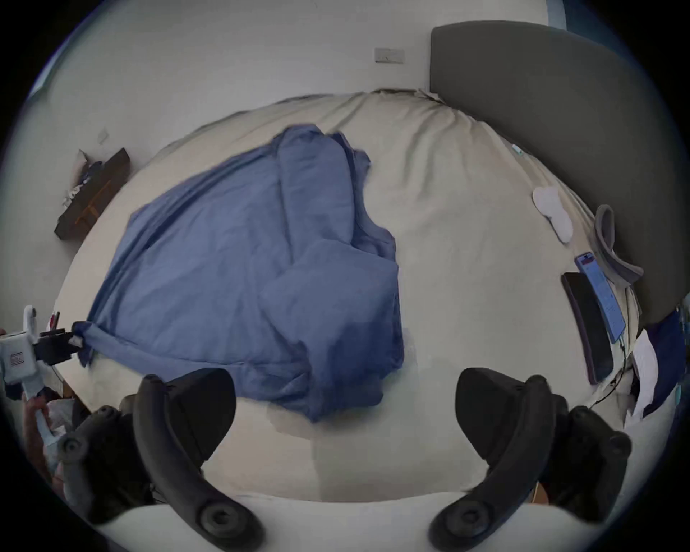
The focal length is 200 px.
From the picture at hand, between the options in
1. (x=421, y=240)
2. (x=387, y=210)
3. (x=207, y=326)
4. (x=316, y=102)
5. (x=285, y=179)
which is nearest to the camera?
(x=207, y=326)

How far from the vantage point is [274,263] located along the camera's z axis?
0.215 metres

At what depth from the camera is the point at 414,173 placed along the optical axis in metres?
0.304

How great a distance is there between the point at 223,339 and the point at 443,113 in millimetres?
951

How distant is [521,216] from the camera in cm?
24.1

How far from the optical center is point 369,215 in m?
0.250

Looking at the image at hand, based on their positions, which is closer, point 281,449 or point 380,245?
point 281,449

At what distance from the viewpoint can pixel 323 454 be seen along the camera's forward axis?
0.116 m

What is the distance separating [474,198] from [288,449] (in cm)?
38.5

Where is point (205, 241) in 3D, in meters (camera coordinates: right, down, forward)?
(-0.202, -0.051, 0.251)

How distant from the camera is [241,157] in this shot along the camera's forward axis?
40.8 centimetres

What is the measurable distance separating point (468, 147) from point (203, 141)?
102.4cm

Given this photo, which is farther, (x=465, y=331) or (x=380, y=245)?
(x=380, y=245)

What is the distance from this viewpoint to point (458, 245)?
0.217 meters

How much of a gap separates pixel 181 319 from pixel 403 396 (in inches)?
9.58

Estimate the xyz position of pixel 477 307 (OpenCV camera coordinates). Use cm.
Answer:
(13.2, 3.0, 17.4)

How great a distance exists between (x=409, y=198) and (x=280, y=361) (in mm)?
257

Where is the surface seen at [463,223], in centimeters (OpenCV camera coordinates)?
(15.7, -7.0, 23.6)

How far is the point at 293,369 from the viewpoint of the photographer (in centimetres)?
14.9

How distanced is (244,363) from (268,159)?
0.408 metres

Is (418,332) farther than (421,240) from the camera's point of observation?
No

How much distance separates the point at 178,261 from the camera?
23.5 cm

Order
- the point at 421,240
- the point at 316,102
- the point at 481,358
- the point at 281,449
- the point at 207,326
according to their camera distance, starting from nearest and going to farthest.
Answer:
1. the point at 281,449
2. the point at 481,358
3. the point at 207,326
4. the point at 421,240
5. the point at 316,102
